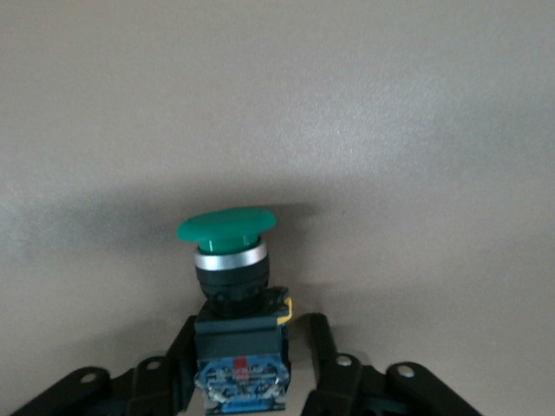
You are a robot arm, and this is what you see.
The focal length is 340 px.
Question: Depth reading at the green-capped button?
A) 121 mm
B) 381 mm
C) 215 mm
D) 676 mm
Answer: A

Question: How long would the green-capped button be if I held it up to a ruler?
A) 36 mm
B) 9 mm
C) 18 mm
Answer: A

